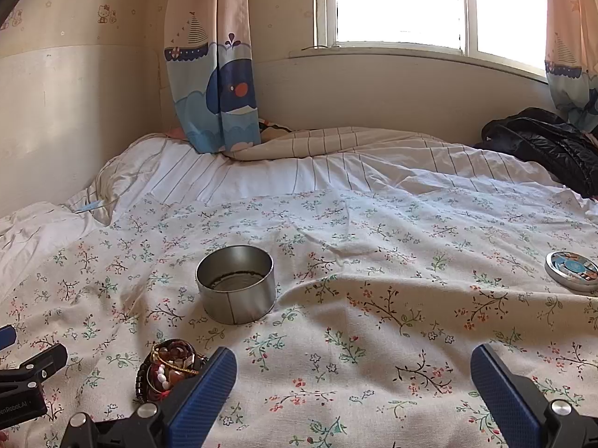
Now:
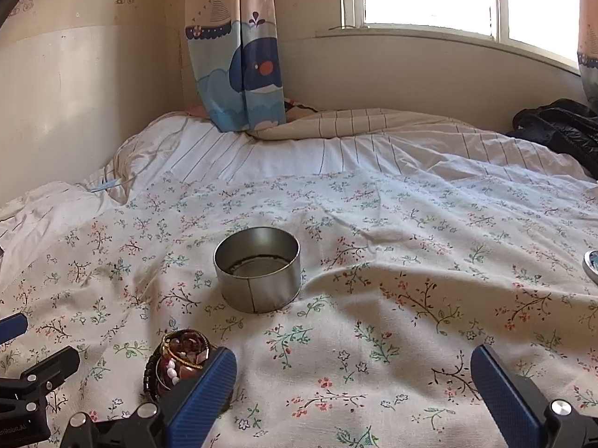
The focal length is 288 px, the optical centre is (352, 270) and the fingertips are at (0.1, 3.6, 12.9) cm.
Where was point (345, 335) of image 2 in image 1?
[316, 340]
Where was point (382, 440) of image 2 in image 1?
[350, 428]
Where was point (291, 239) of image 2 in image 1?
[266, 256]
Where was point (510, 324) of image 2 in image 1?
[470, 324]
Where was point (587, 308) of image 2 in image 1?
[545, 304]
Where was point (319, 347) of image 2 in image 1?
[292, 351]
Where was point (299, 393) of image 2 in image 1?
[276, 392]
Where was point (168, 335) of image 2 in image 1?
[157, 345]
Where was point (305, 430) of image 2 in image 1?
[282, 422]
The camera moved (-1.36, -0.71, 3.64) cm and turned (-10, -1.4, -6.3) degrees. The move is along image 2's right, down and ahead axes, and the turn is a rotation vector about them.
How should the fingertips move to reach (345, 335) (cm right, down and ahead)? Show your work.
Same point in image 1: (316, 340)
Lens distortion: too large to triangulate
Estimated depth ≈ 23.8 cm
Right of the camera = (x − centre x) × depth ÷ focal length = (345 − 352) × 23.8 ÷ 288 = -0.6 cm
Down from the camera = (y − centre y) × depth ÷ focal length = (335 − 270) × 23.8 ÷ 288 = 5.4 cm
Offset = (right, down, depth) − fingertips = (-0.6, 5.4, 23.8) − (0.1, 3.6, 12.9) = (-0.7, 1.8, 10.9) cm
Would the fingertips close on that exact spot? no
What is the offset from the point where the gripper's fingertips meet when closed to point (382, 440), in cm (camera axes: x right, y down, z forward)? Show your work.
Same point in image 1: (350, 428)
Lens distortion: too large to triangulate
Estimated depth ≈ 15.1 cm
Right of the camera ≈ 1.8 cm
Down from the camera ≈ 10.3 cm
Offset = (right, down, depth) − fingertips = (1.8, 10.3, 15.1) − (0.1, 3.6, 12.9) = (1.7, 6.7, 2.2) cm
Would the fingertips close on that exact spot? no
